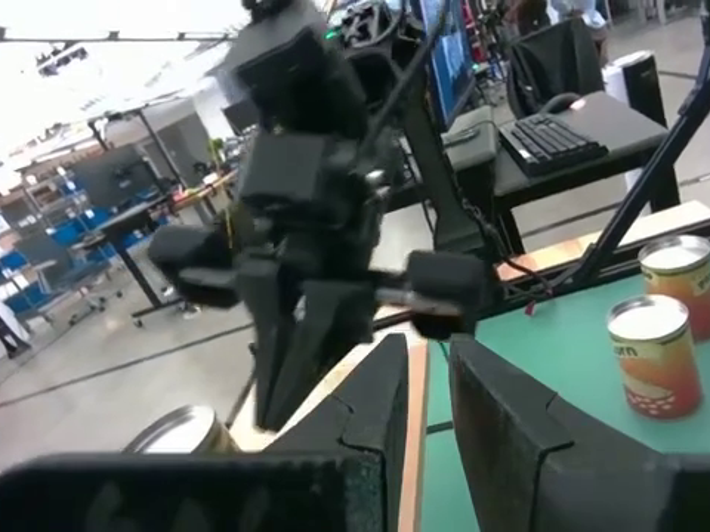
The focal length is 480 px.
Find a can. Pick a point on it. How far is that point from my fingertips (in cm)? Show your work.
Where the fingertips would meet: at (429, 354), depth: about 11.0 cm
Can: at (648, 322), depth: about 42.8 cm
Forward = object depth - fingertip depth = 42.8 - 11.0 = 31.8 cm
Right of the fingertips: about 22.7 cm
Down from the fingertips: about 2.8 cm
Total distance = sqrt(forward^2 + right^2 + down^2) = sqrt(31.8^2 + 22.7^2 + 2.8^2) = 39.2 cm
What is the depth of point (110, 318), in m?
4.954
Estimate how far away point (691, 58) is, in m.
3.730
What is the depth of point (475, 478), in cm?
8.3
